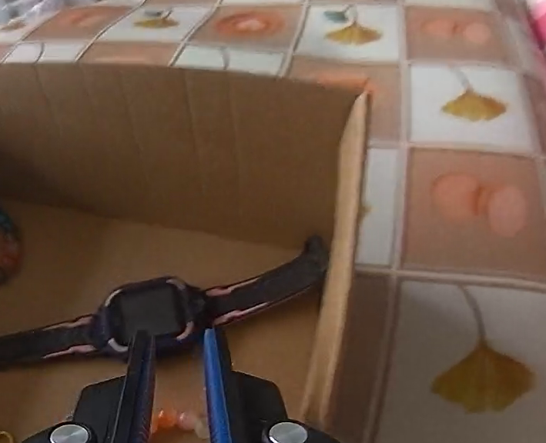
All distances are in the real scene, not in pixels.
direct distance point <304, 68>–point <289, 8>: 11.0 cm
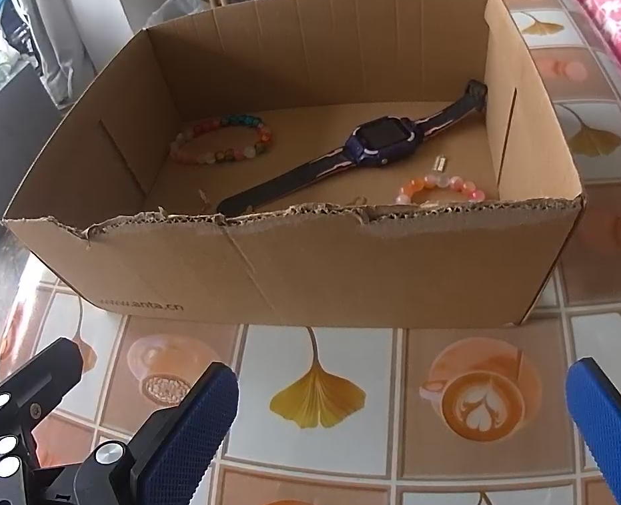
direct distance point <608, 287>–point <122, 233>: 26.7 cm
